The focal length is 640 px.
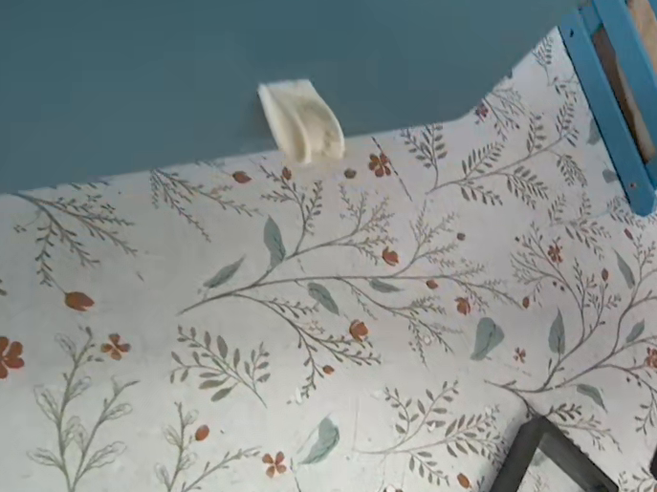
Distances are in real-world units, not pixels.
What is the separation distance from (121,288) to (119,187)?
0.170 feet

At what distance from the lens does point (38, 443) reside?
11.40 inches

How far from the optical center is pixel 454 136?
448 mm

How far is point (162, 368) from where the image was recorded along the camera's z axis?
320 millimetres

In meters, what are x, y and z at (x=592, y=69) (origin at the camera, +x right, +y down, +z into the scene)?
(0.217, -0.134, 0.524)

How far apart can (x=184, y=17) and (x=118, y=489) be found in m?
0.215

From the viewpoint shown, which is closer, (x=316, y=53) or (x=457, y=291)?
(x=316, y=53)

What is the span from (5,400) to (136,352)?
0.056 m

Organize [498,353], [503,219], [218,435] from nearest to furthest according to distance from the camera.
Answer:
[218,435] < [498,353] < [503,219]

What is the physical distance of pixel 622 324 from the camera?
438 millimetres

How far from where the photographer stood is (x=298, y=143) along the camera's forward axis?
17.0 centimetres

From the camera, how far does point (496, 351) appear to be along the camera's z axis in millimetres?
389

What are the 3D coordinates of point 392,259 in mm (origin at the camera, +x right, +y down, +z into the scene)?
(40, 9, 391)

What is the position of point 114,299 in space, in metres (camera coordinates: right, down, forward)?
(-0.100, 0.027, 0.327)

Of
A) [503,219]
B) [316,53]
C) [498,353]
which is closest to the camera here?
[316,53]

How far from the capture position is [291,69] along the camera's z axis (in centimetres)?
17.5

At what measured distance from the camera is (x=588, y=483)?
1.201 ft

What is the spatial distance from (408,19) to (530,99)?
354mm

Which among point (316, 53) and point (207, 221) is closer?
point (316, 53)

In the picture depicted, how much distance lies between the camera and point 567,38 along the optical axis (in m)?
0.539

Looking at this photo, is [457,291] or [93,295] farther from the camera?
[457,291]

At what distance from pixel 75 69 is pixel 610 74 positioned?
1.566 feet

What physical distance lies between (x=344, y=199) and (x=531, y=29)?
20.3 centimetres
